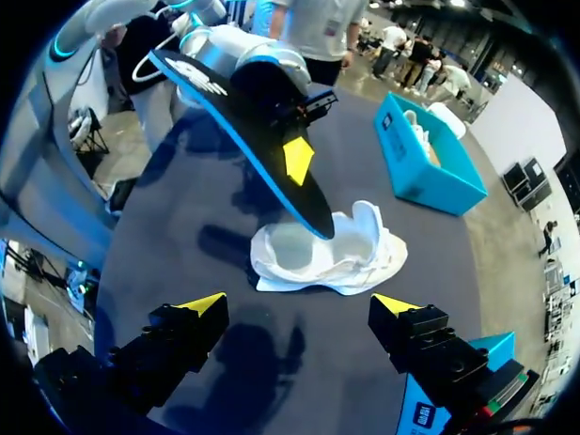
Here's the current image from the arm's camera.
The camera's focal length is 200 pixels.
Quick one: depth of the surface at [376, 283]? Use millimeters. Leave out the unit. 305
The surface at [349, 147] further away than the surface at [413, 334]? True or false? true
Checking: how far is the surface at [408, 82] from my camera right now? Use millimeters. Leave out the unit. 3409
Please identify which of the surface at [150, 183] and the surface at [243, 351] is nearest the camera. surface at [243, 351]
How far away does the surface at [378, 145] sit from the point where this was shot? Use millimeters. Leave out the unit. 559
